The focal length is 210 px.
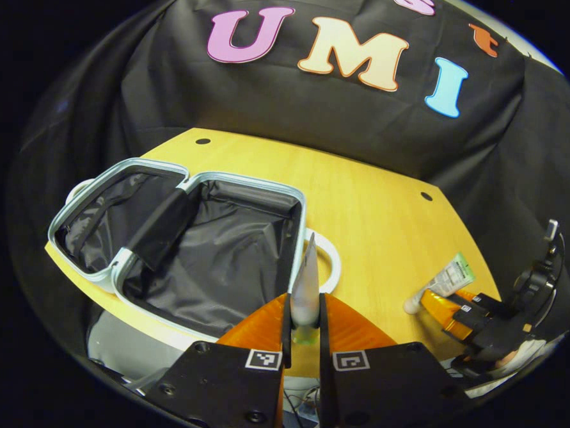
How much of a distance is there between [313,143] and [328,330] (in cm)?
73.1

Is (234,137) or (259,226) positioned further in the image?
(234,137)

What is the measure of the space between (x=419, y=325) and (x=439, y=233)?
0.344 m

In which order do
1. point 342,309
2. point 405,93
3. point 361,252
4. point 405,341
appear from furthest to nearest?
point 405,93
point 361,252
point 405,341
point 342,309

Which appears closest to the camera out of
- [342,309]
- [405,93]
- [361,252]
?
[342,309]

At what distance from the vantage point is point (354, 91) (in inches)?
20.93

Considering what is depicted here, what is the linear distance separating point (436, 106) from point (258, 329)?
0.840 m

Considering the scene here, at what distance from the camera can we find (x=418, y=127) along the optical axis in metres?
0.566

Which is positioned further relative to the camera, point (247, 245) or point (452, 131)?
point (452, 131)

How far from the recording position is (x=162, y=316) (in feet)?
0.641

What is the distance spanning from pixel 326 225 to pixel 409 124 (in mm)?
547

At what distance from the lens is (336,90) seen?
540mm

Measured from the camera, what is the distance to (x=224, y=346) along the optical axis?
6.7 centimetres

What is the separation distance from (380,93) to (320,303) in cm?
71.0

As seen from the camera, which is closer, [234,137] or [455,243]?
[455,243]

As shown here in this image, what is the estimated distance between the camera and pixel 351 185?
1.907 feet

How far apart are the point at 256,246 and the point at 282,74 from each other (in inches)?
23.94

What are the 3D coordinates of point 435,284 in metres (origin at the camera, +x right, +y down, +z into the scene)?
(0.223, 0.123, 0.231)

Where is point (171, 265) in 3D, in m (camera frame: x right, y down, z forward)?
(-0.173, 0.086, 0.265)

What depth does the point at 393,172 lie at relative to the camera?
729 millimetres

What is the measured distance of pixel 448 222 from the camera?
1.701 feet

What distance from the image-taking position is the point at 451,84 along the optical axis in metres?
0.395

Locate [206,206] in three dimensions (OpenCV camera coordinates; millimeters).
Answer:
(-152, -16, 375)
